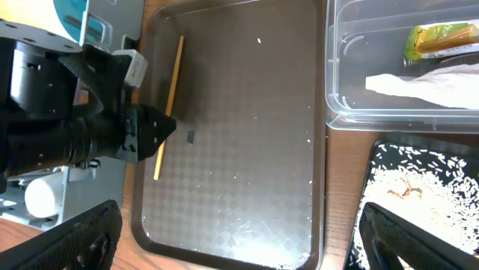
* **the green-and-orange wrapper depth along approach from the jaw tips:** 20.1 cm
* **fingertip-to-pale cup distance:** 38.3 cm
* **the green-and-orange wrapper L/R of the fingertips:** right
